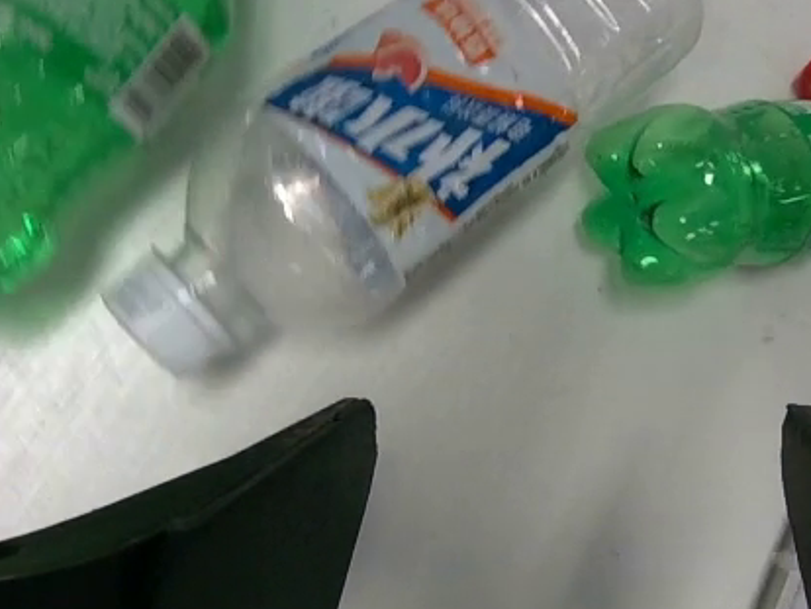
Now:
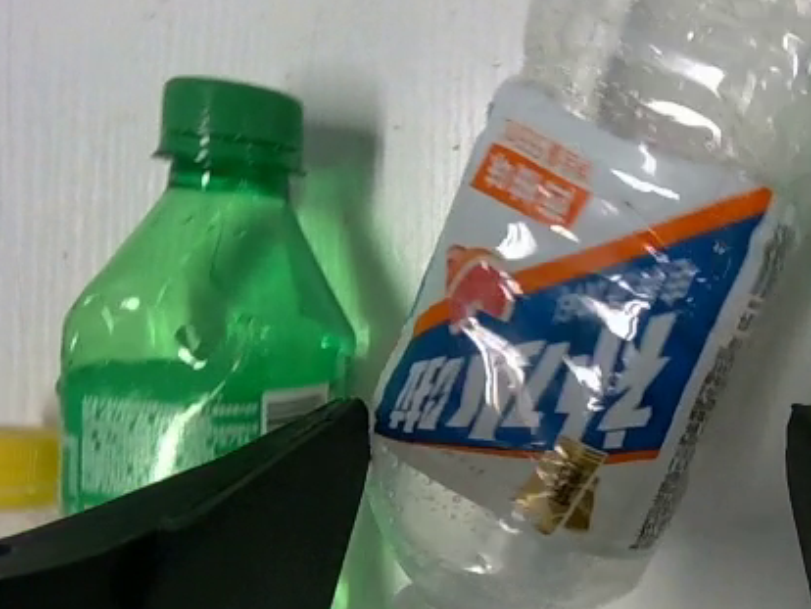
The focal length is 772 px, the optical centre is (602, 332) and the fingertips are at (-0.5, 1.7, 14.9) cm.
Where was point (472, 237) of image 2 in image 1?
[411, 31]
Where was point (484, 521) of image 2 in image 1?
[340, 193]
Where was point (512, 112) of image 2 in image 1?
out of view
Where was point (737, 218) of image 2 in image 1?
[559, 119]
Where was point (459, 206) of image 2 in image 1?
[399, 10]
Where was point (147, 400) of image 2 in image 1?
out of view
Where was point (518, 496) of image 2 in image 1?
[370, 191]
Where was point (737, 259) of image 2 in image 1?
[547, 140]
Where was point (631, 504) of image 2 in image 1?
[425, 243]
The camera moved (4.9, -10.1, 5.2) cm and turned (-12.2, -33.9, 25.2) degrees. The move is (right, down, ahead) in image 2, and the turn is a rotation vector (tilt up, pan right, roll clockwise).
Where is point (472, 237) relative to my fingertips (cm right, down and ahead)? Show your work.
Same point in image 1: (411, 31)
Lens distortion: small
Without the rotation = (411, 31) rotated by (12.2, 33.9, -25.2) degrees = (709, -149)
Shift in y = -149 - 237 = -386 px
Pixels from centre = -149 - 332 = -481 px
Depth = (focal length · move down - pixels from centre · move ahead) / shift = (772 · (-10.1) - (-481) · 5.2) / (-386) = (-7797.2 - (-2501.2)) / (-386) = -5296 / (-386) = 13.7 cm
Right of the camera = (x - centre x) · depth / focal length = (472 - 602) · 13.7 / 772 = -2.3 cm
Down from the camera = (y - centre y) · depth / focal length = (237 - 332) · 13.7 / 772 = -1.7 cm
From the fingertips = (right, down, depth) - fingertips = (-2.3, -1.7, 13.7) - (-0.5, 1.7, 14.9) = (-1.8, -3.4, -1.2) cm
Between the fingers? no
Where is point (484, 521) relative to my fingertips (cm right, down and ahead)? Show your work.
Same point in image 1: (340, 193)
Lens distortion: small
Without the rotation = (340, 193) rotated by (12.2, 33.9, -25.2) degrees = (723, 52)
Shift in y = 52 - 521 = -469 px
Pixels from centre = 52 - 332 = -280 px
Depth = (focal length · move down - pixels from centre · move ahead) / shift = (772 · (-10.1) - (-280) · 5.2) / (-469) = (-7797.2 - (-1456)) / (-469) = -6341.2 / (-469) = 13.5 cm
Right of the camera = (x - centre x) · depth / focal length = (484 - 602) · 13.5 / 772 = -2.1 cm
Down from the camera = (y - centre y) · depth / focal length = (521 - 332) · 13.5 / 772 = 3.3 cm
From the fingertips = (right, down, depth) - fingertips = (-2.1, 3.3, 13.5) - (-0.5, 1.7, 14.9) = (-1.6, 1.6, -1.4) cm
Between the fingers? yes
